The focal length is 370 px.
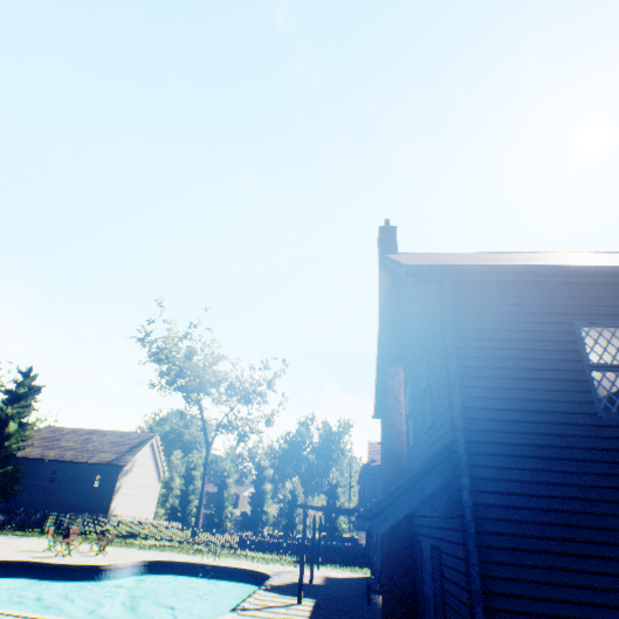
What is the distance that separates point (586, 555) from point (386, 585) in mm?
5003

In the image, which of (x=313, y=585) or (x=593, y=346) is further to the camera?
(x=313, y=585)

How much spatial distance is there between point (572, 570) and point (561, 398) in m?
2.24

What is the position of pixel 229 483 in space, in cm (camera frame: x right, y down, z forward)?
(-1212, 2661, 5553)

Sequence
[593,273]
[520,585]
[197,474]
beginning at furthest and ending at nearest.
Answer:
[197,474] > [593,273] > [520,585]

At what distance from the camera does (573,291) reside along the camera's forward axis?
655 cm

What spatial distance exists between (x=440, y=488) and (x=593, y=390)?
2765mm

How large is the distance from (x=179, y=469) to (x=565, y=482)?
84.9 m

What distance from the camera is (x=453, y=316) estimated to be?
652 centimetres

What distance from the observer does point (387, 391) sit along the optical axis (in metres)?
10.6

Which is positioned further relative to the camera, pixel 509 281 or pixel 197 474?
pixel 197 474

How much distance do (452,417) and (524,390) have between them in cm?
121

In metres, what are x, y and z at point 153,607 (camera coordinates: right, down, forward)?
(-8.06, 15.47, 18.60)

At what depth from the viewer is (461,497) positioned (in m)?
5.16

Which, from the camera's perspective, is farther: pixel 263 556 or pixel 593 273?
pixel 263 556

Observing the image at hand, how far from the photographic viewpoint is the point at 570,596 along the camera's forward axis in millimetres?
4541

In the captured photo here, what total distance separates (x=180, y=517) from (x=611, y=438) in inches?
2417

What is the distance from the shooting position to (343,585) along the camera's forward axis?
17.1 metres

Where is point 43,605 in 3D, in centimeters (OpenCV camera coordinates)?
(-1140, 1273, 1531)

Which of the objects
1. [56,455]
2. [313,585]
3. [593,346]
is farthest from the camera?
[56,455]

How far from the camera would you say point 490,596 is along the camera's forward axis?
4.60m

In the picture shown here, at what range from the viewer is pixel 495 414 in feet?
18.6

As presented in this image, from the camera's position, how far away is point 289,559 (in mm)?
23981
